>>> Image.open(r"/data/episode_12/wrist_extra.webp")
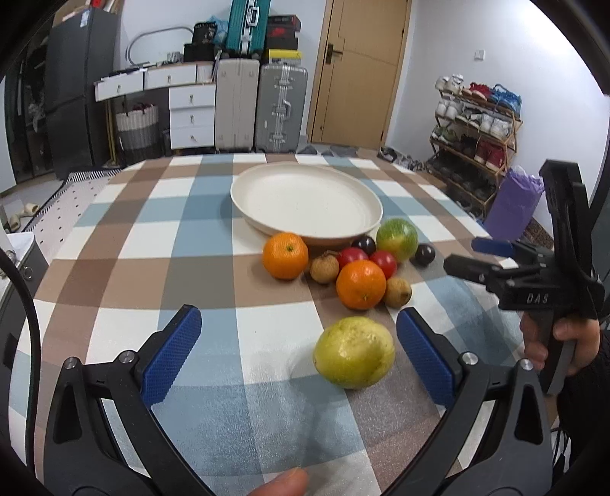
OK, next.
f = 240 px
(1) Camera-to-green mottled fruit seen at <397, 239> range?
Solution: 21.8 cm
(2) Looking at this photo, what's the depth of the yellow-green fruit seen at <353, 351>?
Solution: 11.7 cm
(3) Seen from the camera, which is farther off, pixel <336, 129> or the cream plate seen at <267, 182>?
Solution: pixel <336, 129>
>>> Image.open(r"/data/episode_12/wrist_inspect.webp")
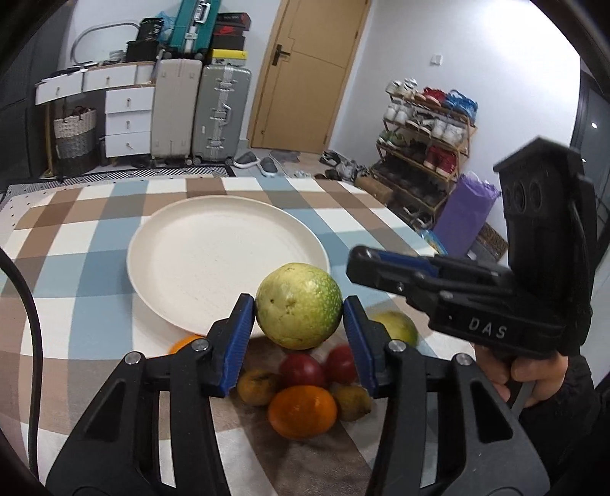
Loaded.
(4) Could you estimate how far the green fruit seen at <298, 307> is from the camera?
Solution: 10.8 cm
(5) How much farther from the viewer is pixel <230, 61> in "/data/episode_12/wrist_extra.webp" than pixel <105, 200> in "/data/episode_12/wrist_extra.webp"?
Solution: 93.3 cm
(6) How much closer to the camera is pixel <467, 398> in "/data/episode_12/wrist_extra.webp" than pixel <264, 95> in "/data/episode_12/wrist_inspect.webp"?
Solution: 180.1 cm
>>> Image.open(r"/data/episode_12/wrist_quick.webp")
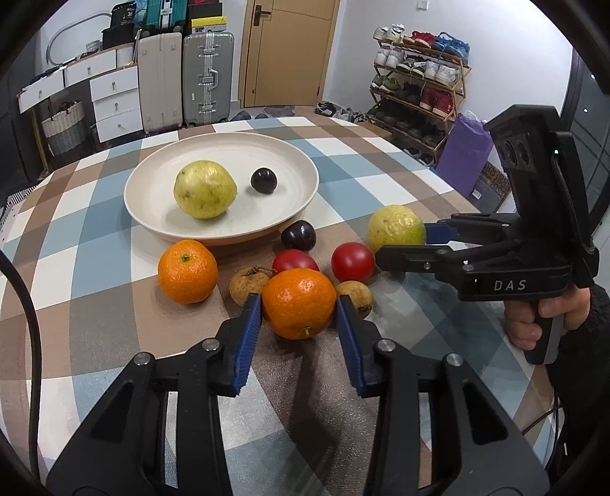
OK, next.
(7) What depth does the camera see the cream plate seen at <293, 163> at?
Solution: 26.5 cm
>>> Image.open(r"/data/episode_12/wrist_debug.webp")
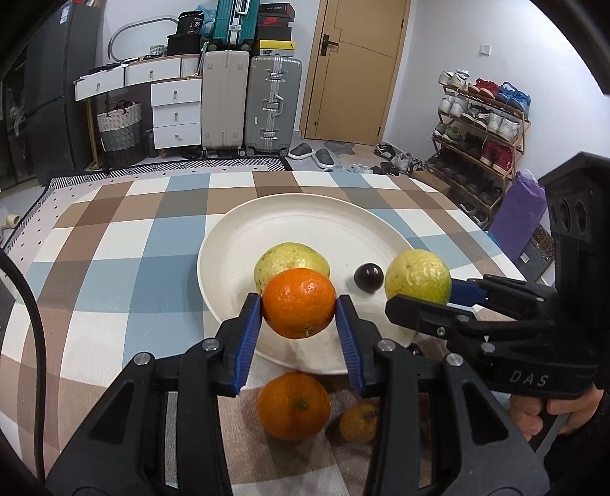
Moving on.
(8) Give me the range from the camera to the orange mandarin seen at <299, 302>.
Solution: 11.0 cm
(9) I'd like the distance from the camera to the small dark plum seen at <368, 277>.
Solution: 18.7 cm
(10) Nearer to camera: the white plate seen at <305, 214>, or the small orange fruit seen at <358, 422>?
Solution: the small orange fruit
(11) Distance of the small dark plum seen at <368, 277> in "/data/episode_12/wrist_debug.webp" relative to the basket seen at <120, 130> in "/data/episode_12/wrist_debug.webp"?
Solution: 171.3 cm
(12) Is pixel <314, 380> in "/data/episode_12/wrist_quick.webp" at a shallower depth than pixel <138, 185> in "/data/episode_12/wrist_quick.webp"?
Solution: yes
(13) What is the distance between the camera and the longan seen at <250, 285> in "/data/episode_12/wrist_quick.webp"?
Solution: 13.5 cm
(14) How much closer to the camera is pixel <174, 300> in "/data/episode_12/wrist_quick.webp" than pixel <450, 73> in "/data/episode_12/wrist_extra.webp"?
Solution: 117.0 cm
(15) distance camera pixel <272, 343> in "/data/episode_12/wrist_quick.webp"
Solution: 13.4 cm
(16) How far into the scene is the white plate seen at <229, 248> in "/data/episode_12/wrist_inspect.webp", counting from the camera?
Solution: 24.9 cm
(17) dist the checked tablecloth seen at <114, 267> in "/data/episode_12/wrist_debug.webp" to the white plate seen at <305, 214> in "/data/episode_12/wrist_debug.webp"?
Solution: 21.3 cm
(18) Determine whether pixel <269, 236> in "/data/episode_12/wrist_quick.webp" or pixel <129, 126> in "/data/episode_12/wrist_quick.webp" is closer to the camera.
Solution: pixel <269, 236> in "/data/episode_12/wrist_quick.webp"
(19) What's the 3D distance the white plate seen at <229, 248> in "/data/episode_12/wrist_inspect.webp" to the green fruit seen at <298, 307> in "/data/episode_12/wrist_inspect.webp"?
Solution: 16.1 cm
